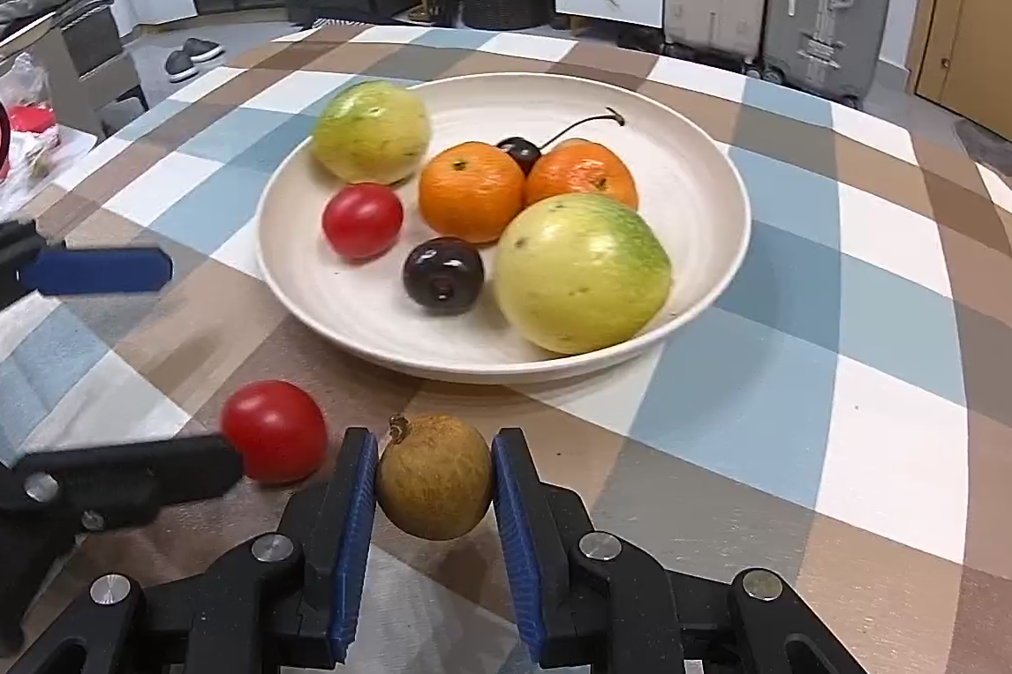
**Question:** Of the large green fruit at <580, 266> or the red tomato at <364, 215>, which would a right-moving sweep hit last?
**Answer:** The large green fruit.

**Question:** Suppose the large green fruit at <580, 266> gets carried past the red tomato at <364, 215> to its far side. Would it go right or left across the image?
**Answer:** Left.

**Question:** If the small brown fruit at <433, 474> and the red tomato at <364, 215> swapped places, would the small brown fruit at <433, 474> end up closer to the camera than it is now?
**Answer:** No.

